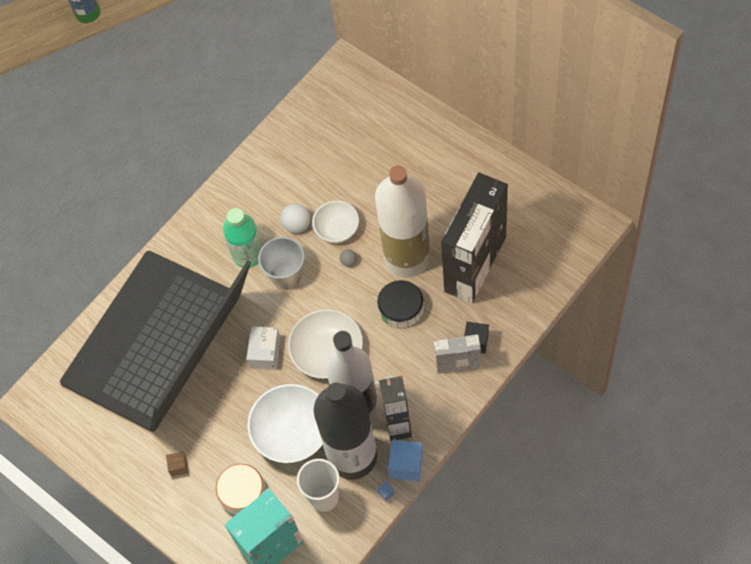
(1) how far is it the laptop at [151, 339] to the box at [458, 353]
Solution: About 0.57m.
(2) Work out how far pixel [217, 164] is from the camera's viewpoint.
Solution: I'd estimate 3.79m.
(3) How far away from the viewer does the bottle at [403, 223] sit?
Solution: 2.41m from the camera.
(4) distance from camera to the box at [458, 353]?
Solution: 2.44m.
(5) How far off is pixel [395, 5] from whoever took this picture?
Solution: Somewhere near 2.59m.
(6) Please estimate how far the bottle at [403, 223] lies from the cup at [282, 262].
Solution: 0.32m
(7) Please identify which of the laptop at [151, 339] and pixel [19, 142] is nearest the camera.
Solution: the laptop at [151, 339]
